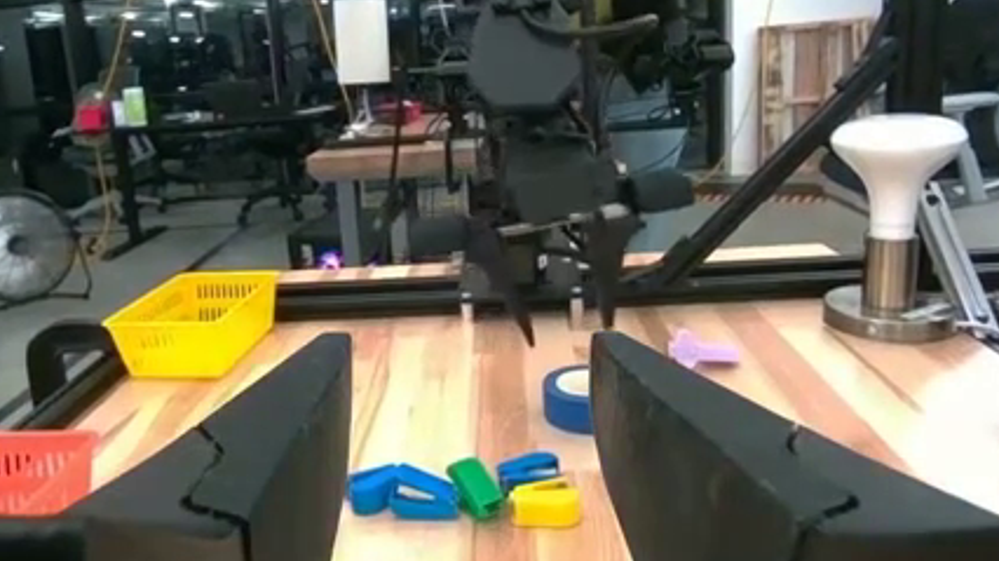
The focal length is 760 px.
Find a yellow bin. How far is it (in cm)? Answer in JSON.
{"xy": [184, 332], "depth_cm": 65.9}
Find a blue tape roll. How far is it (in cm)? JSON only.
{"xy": [566, 386], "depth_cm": 56.6}
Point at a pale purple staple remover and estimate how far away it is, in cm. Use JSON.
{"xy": [711, 353], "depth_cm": 61.5}
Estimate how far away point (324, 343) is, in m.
0.099
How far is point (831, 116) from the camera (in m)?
0.687
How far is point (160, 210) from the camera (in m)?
5.010
